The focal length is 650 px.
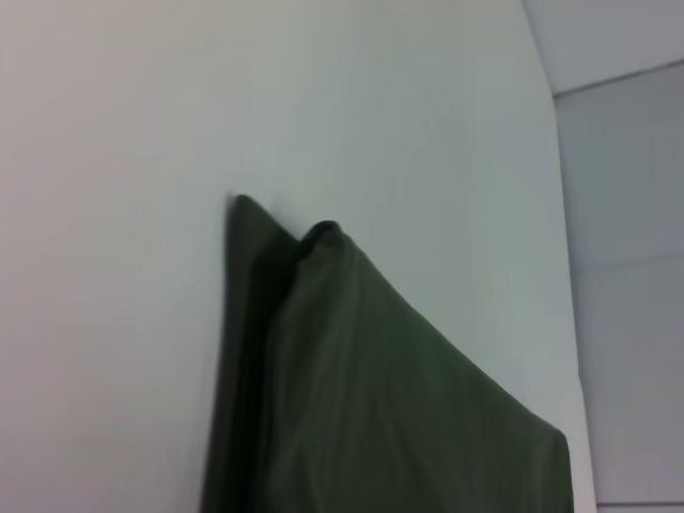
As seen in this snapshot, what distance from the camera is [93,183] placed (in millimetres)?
193

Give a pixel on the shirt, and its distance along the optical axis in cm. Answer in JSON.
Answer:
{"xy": [385, 407], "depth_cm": 32.6}

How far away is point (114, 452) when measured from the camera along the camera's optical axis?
0.601 ft

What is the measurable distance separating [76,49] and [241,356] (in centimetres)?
11.6

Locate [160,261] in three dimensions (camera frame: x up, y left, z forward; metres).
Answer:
(0.000, 0.057, 0.213)

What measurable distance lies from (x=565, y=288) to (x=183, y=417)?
869mm

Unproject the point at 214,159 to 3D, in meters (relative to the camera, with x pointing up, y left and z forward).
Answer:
(0.038, 0.046, 0.248)

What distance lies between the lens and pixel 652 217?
102.0 cm

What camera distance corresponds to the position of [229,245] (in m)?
0.246

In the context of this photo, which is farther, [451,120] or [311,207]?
[451,120]

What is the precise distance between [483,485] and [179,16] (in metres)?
0.347

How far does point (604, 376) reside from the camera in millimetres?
951

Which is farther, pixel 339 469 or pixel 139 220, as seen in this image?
pixel 339 469

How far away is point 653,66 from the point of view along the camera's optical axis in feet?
3.725

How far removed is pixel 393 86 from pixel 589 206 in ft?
2.432

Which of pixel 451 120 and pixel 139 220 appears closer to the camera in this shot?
pixel 139 220

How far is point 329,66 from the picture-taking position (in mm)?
355

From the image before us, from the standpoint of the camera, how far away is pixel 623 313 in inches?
38.43
